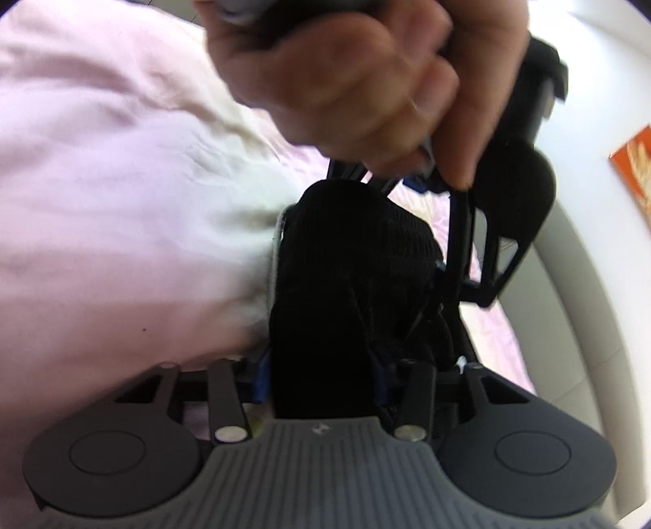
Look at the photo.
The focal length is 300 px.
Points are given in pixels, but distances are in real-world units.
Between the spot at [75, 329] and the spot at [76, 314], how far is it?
0.6 cm
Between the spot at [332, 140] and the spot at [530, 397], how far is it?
8.7 cm
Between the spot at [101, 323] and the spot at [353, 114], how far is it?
10.8 cm
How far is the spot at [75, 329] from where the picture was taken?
8.0 cm
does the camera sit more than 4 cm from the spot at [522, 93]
yes
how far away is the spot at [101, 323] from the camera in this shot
9.0 cm
